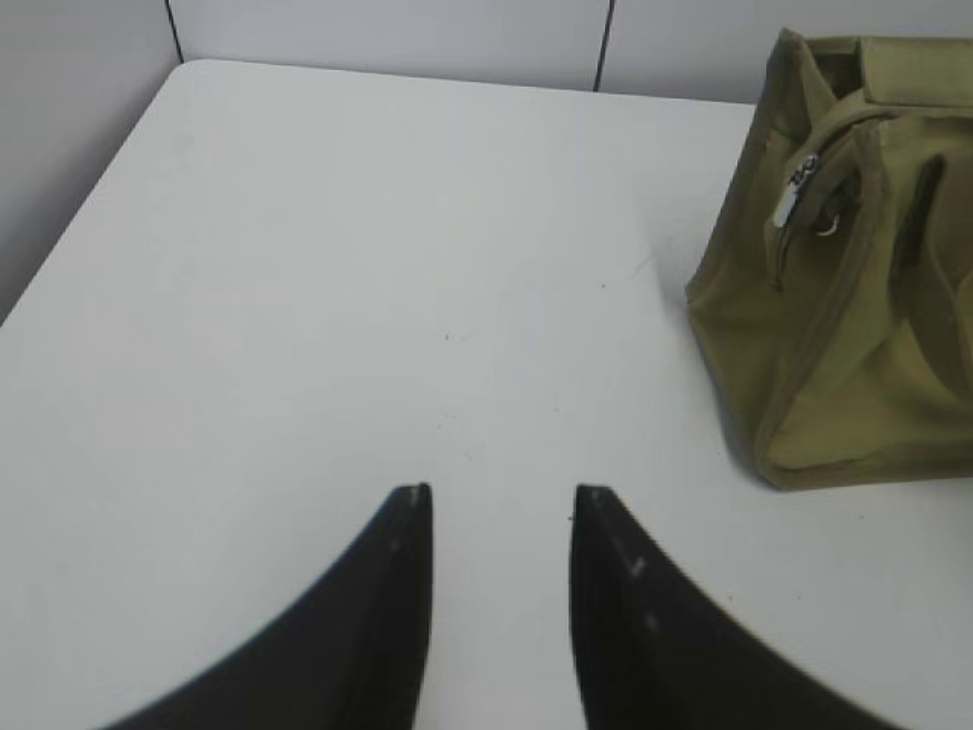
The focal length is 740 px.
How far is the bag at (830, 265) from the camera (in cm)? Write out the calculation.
True span ≈ 24.5 cm
Edge pixels: (830, 38), (830, 484)
Span in the image = 484 - 38 = 446 px
Distance = focal length * true span / span in the image = 740 * 24.5 / 446 = 40.7 cm
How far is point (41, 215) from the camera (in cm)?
59.2
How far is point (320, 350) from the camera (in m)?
0.494
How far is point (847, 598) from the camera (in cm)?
39.9
